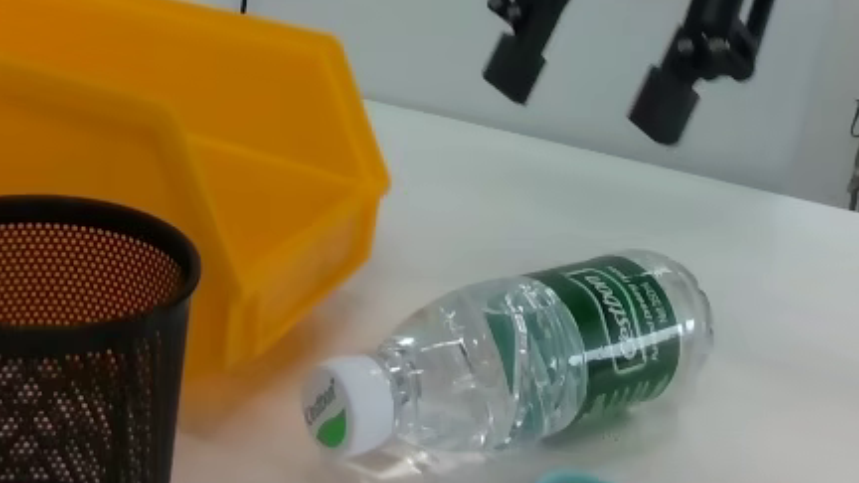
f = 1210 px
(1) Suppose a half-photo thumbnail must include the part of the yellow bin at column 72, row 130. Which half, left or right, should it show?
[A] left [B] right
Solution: [A] left
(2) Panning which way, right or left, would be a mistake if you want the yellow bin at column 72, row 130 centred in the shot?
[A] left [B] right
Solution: [B] right
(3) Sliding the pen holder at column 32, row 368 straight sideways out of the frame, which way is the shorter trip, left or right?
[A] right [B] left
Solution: [B] left
